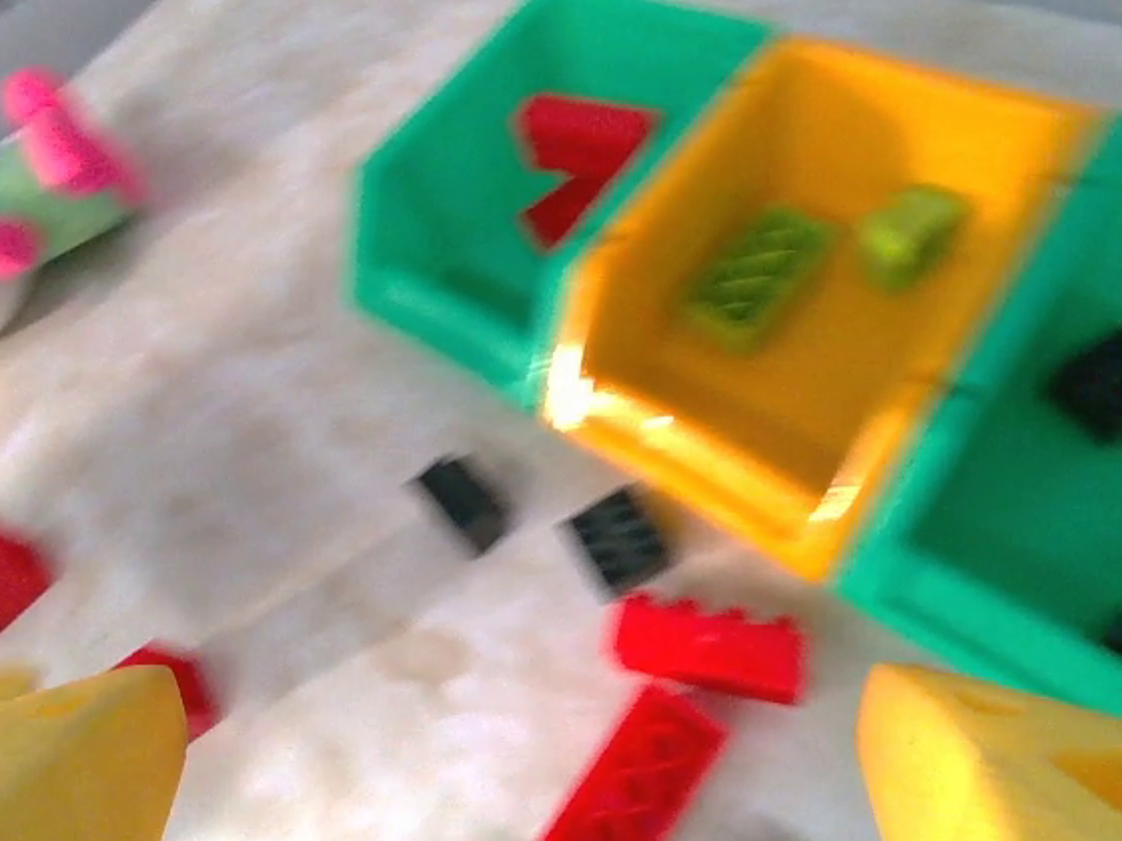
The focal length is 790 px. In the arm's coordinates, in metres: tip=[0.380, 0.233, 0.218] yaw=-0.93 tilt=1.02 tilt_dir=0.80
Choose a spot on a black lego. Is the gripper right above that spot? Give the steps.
Black lego: at (1102, 381)
Where the gripper would land: (666, 820)
Gap right in the picture ≈ 0.167 m
Gap up in the picture ≈ 0.131 m
Picture right, in the arm's axes = (cos(yaw), sin(yaw)) = (cos(-0.93), sin(-0.93)) = (0.598, -0.802)
Picture up, in the arm's axes = (-sin(yaw), cos(yaw)) = (0.802, 0.598)
Move = gap right × picture right + gap up × picture up = 0.167 × (0.598, -0.802) + 0.131 × (0.802, 0.598) = (0.205, -0.056) m
Target = tip + move = (0.380, 0.233) + (0.205, -0.056) = (0.585, 0.177) m
Length of the move = √(0.205² + (-0.056)²) = 0.213 m
Lined up (within 0.02 m)? 0.213 ≥ 0.02, so no
